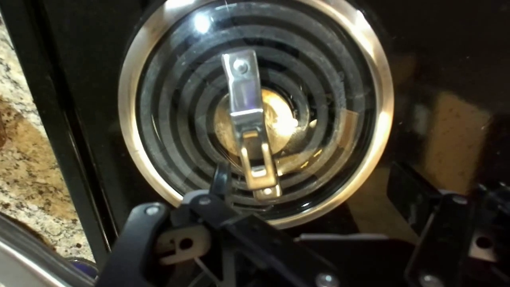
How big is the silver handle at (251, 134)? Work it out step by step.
Real size: about 9.8 cm
Opposite edges: (236, 51), (264, 199)
Size in the image = sqrt((264 - 236)^2 + (199 - 51)^2) = 151 px
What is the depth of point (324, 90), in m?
0.187
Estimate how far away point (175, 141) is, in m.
0.201
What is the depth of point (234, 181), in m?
0.216
